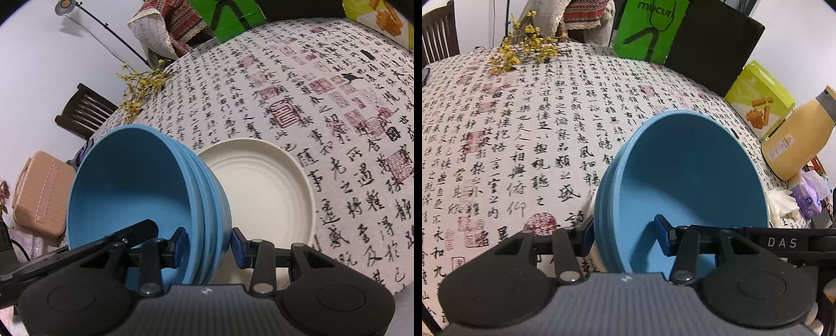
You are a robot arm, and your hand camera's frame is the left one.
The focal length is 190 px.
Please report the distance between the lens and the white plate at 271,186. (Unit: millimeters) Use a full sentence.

From where the picture was taken, the white plate at 271,186 is about 218mm away.

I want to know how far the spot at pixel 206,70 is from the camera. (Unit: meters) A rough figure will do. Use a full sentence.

Measured from the camera, the spot at pixel 206,70 is 0.47m away.

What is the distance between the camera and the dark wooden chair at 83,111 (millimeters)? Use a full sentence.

From the lens, the dark wooden chair at 83,111 is about 1015mm away.

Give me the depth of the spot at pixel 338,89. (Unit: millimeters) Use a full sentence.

The estimated depth of the spot at pixel 338,89 from the camera is 229mm.

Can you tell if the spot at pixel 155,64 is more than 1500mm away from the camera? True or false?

False.

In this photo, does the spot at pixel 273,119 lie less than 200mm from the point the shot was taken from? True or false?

False.

